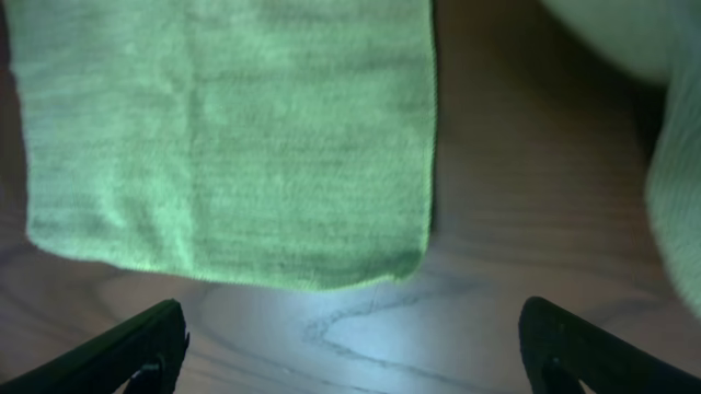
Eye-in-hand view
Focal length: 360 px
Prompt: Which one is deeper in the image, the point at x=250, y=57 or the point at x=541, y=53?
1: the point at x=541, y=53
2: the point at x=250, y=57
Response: 2: the point at x=250, y=57

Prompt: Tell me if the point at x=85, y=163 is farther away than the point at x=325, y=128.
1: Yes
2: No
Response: 1: Yes

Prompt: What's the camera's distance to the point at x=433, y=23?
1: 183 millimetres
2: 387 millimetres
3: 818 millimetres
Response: 1: 183 millimetres

